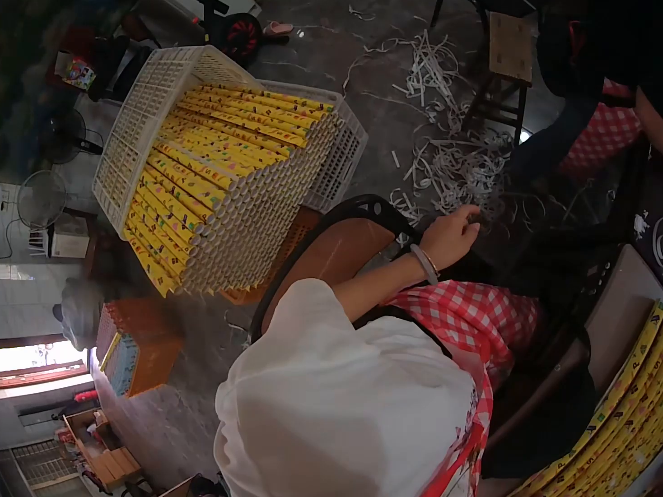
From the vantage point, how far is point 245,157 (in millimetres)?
722

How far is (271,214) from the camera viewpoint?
2.751 feet

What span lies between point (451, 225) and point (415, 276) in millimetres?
88

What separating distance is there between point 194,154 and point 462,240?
0.712 m

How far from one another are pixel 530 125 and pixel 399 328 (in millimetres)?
1337

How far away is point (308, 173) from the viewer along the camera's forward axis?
2.934 ft

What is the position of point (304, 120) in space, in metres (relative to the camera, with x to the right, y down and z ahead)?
(-0.081, -0.382, 0.767)

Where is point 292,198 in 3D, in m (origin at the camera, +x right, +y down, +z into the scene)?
(-0.127, -0.164, 0.891)

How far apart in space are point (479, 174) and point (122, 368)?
2.325m

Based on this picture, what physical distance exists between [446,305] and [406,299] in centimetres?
7.0

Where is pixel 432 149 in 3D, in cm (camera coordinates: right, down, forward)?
(46.4, -45.4, 115.8)

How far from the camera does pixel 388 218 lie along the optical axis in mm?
598

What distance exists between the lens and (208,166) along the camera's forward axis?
645 millimetres

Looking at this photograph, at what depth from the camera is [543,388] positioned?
0.361 meters

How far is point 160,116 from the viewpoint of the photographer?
24.45 inches

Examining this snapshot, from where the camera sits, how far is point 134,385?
4.772 feet

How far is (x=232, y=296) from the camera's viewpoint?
1044 mm
